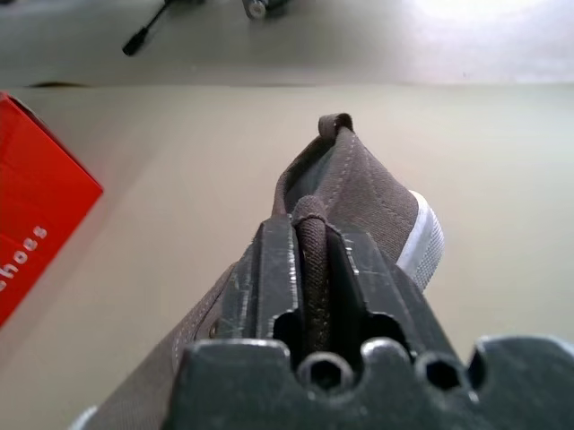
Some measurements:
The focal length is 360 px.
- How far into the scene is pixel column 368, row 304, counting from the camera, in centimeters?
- About 6.0 centimeters.
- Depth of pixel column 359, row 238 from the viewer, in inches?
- About 3.0 inches.
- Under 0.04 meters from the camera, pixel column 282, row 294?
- Nope.
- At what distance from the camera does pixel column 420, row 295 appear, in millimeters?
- About 64 millimeters.
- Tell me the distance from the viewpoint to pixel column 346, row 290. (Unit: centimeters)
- About 6.6 centimeters.
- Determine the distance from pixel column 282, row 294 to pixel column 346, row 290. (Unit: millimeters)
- About 13 millimeters.
